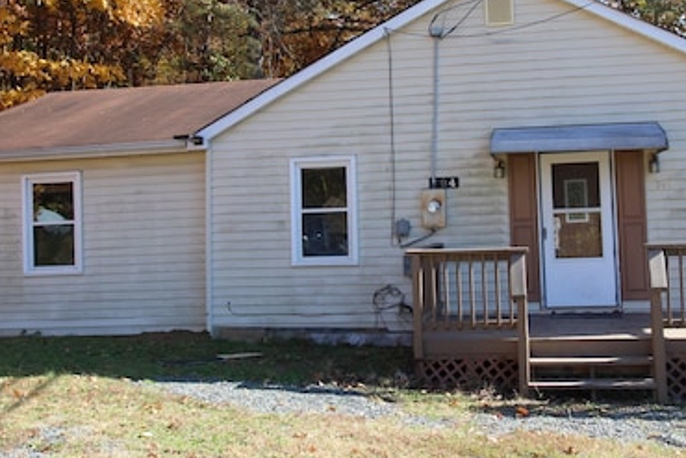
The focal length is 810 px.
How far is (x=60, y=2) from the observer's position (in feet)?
65.6

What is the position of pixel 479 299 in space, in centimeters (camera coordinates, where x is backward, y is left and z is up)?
(-996, -168, -86)

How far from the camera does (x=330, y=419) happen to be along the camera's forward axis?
6676 mm

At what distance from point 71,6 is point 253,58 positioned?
482 cm

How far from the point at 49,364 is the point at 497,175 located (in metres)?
5.54

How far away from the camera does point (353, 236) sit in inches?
404

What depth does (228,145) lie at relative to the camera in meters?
10.6

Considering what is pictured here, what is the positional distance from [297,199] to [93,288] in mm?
3188

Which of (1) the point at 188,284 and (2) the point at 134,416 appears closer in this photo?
(2) the point at 134,416

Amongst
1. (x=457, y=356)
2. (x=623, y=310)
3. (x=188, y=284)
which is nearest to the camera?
(x=457, y=356)

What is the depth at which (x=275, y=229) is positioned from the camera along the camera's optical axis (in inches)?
414

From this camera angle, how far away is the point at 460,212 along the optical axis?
9.97m

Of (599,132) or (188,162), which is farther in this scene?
(188,162)

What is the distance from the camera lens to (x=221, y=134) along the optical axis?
10593 mm

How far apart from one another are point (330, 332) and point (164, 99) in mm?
5139

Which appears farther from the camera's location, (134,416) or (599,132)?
(599,132)

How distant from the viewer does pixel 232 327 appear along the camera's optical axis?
1066 cm

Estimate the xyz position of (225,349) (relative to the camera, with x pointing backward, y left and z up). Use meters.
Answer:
(-10.11, 1.41, -1.45)

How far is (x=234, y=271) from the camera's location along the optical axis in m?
10.7

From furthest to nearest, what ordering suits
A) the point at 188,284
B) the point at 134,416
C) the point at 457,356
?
the point at 188,284 > the point at 457,356 > the point at 134,416

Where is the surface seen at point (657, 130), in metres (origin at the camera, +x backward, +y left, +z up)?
(-9.07, -3.62, 1.13)

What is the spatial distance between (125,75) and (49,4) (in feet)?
11.9

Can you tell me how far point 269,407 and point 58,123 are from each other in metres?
7.09
